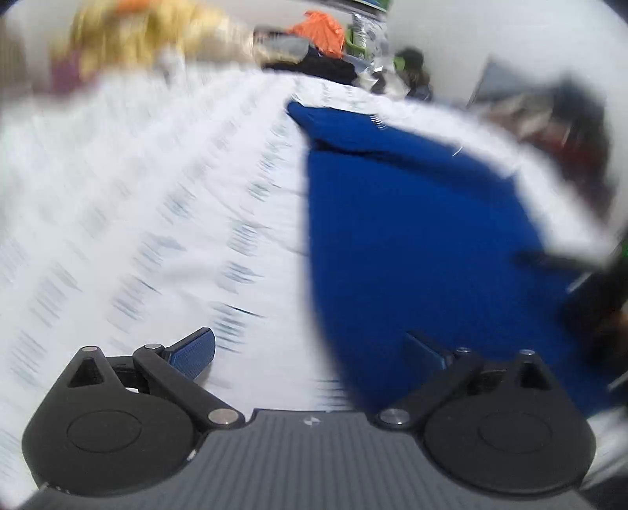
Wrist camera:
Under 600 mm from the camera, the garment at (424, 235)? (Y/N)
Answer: Y
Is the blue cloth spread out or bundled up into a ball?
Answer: The blue cloth is mostly spread out, with a fold near its far end.
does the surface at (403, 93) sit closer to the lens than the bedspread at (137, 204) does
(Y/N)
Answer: N
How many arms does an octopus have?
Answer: An octopus has eight arms.
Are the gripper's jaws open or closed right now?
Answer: The gripper is open, with a wide gap between its two fingers.
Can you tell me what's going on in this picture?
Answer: A black gripper with two fingers faces a blue cloth laid on a white patterned sheet, with a blurry pile of colorful items in the background.
